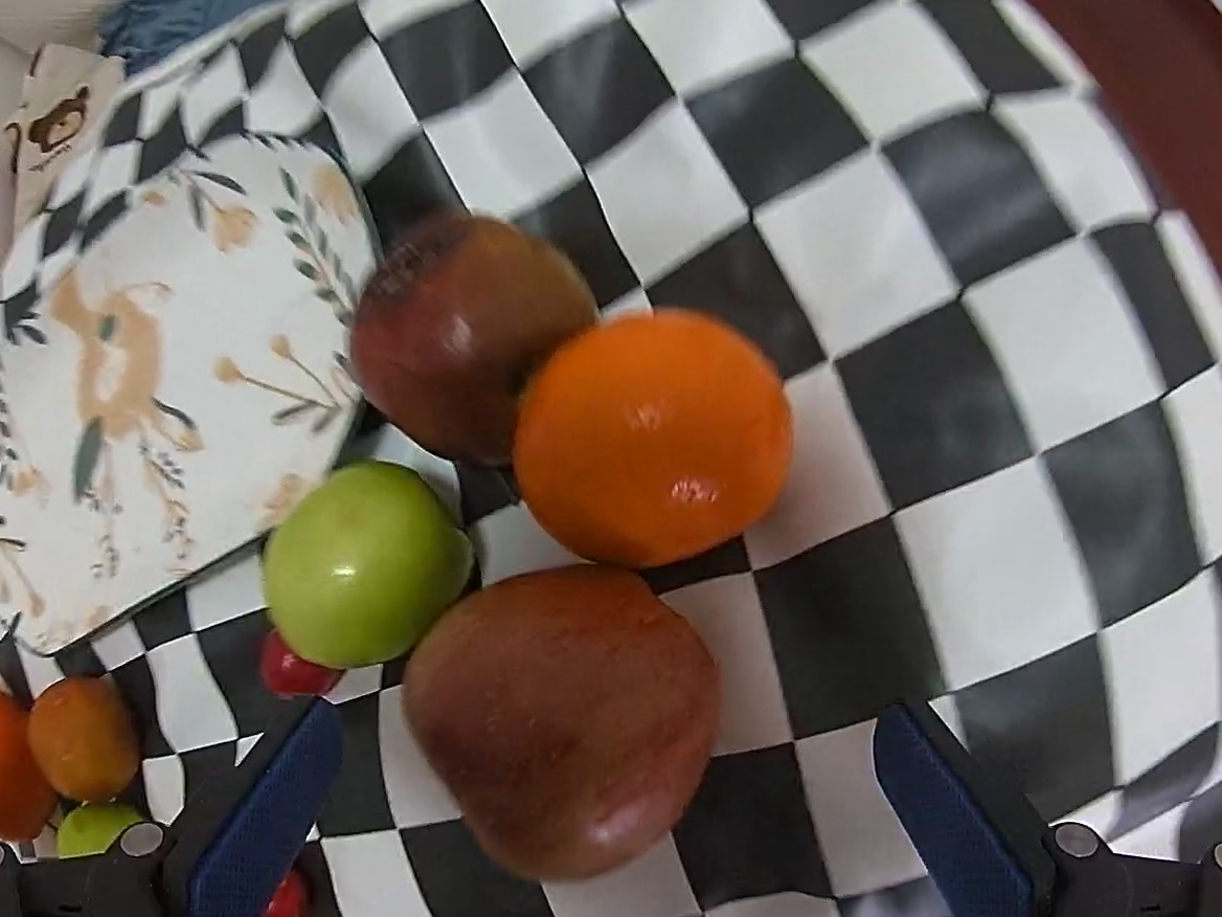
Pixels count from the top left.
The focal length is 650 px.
[request] Would the green apple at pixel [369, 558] be on the left or right hand side of a person facing the camera head-on?
[reply] right
[request] After turning the image 90 degrees clockwise, is the small red fruit at pixel [288, 676] below or above the orange at pixel [654, 431]?
[reply] above
[request] Would a right-to-left scan of this photo reach the green apple before the orange at pixel [654, 431]?
[reply] no
[request] A crop window starts centred on the image; to move it farther from the small red fruit at pixel [288, 676], should it slide right or left?
[reply] right
